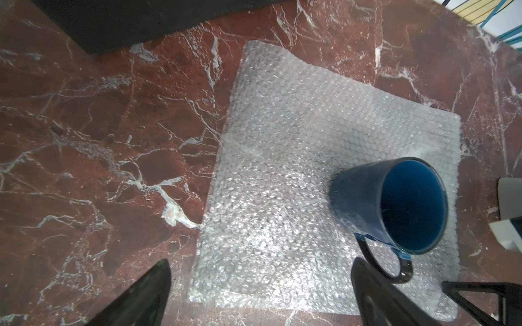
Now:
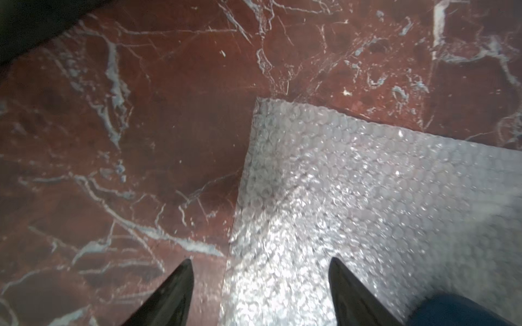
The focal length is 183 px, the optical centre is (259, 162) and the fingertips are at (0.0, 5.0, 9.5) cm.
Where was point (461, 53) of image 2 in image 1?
[389, 73]
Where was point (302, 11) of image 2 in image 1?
[310, 39]
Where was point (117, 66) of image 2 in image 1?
[217, 48]
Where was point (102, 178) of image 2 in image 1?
[202, 103]
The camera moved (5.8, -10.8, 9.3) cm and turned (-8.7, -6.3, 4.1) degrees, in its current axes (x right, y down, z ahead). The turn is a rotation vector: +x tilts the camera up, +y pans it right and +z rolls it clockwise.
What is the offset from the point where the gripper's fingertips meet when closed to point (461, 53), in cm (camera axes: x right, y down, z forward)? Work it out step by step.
Match in image 1: (389, 73)
Lens distortion: small, but non-square pixels can throw off triangulation
Estimated depth ≈ 16.0 cm
Right of the camera ≈ 17.7 cm
Down from the camera ≈ -8.9 cm
From the fingertips = (right, down, depth) - fingertips = (17.7, -8.9, 16.0) - (0.0, 5.0, 9.5) = (17.7, -13.9, 6.5) cm
Between the fingers? no
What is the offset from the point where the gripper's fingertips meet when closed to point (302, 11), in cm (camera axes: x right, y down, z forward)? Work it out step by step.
Match in image 1: (310, 39)
Lens distortion: small, but non-square pixels can throw off triangulation
Estimated depth ≈ 14.1 cm
Right of the camera ≈ 3.3 cm
Down from the camera ≈ -10.9 cm
From the fingertips = (right, down, depth) - fingertips = (3.3, -10.9, 14.1) - (0.0, 5.0, 9.5) = (3.3, -15.9, 4.6) cm
Between the fingers? no
